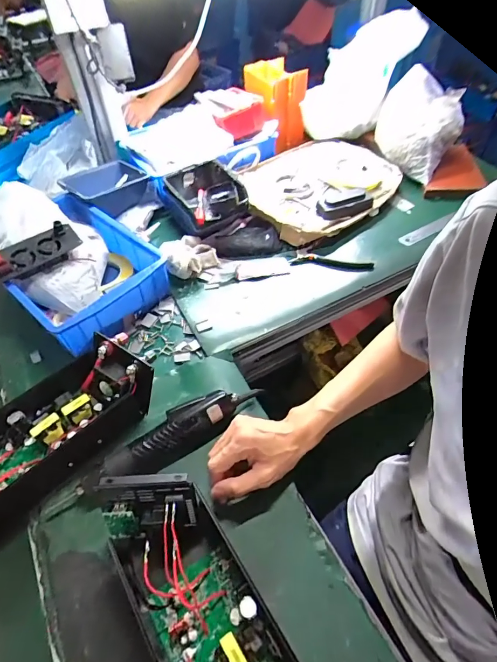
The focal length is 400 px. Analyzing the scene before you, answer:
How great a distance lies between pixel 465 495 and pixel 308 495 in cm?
69.5

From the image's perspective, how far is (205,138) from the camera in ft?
2.88

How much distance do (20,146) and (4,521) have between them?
75.5 cm

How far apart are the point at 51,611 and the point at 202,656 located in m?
0.16

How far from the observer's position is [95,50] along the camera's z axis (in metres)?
0.62

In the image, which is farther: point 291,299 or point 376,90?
point 376,90

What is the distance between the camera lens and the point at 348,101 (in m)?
0.85

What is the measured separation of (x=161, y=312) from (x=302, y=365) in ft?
2.12

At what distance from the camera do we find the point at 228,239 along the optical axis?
2.348 ft

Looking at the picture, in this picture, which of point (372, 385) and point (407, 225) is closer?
point (372, 385)

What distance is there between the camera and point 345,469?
3.224ft

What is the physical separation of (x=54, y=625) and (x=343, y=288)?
1.864 feet

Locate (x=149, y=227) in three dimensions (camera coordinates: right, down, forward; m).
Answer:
(-0.185, -0.194, 0.742)

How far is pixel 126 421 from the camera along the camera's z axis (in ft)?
1.77

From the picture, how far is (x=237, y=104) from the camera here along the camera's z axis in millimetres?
797

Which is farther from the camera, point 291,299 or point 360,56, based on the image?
point 360,56

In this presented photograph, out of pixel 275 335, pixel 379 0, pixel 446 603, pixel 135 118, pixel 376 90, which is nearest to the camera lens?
pixel 446 603

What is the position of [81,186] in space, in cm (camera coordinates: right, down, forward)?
(-33.0, -28.7, 78.4)

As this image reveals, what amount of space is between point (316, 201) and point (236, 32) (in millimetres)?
1377

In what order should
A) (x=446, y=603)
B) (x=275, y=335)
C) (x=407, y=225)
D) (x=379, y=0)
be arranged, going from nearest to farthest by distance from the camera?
(x=446, y=603)
(x=275, y=335)
(x=407, y=225)
(x=379, y=0)

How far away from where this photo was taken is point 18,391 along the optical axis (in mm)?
569

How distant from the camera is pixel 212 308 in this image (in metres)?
0.63

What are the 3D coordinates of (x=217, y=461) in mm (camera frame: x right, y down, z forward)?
(-34, 144, 438)
